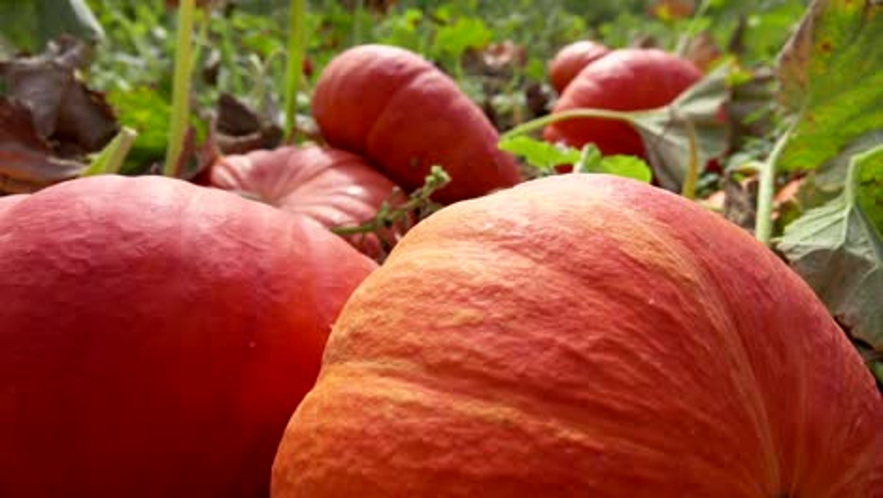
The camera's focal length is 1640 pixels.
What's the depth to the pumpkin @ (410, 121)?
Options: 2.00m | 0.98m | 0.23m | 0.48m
2.00m
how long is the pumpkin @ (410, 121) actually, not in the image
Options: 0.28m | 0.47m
0.28m
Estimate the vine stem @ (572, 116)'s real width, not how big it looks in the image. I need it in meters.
0.01m
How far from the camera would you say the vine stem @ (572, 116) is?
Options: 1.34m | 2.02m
2.02m
